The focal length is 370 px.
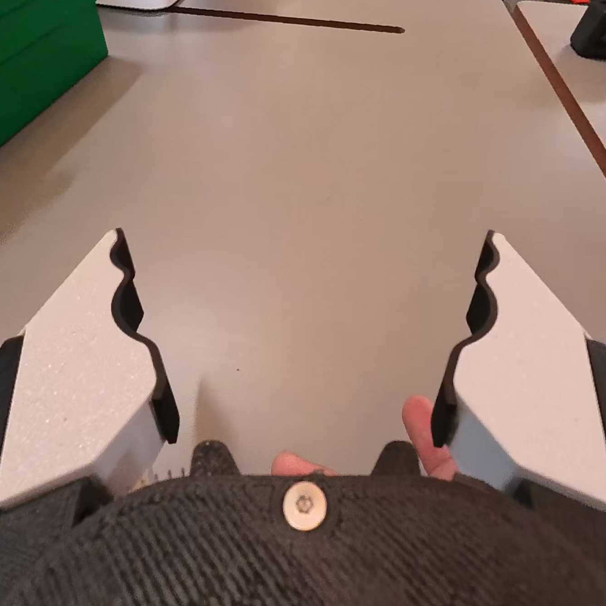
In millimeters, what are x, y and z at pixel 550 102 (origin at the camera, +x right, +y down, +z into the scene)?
(254, -207, 347)

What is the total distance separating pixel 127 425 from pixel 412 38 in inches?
20.31

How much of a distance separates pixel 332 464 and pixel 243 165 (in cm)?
22.0

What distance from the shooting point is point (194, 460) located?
0.06 metres

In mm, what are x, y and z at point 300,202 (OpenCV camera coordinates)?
(-2, -77, 266)

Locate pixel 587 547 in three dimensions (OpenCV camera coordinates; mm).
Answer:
(38, 32, 54)

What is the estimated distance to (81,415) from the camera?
0.07 meters

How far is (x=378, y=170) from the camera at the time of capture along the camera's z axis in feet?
0.94

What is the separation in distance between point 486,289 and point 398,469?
0.183 feet

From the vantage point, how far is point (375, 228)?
257 mm

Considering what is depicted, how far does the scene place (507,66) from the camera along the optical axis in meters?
0.38

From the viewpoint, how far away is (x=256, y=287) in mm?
230

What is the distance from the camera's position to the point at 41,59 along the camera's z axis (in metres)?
0.29

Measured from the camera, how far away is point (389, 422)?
0.638 ft

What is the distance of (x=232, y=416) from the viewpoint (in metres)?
0.19
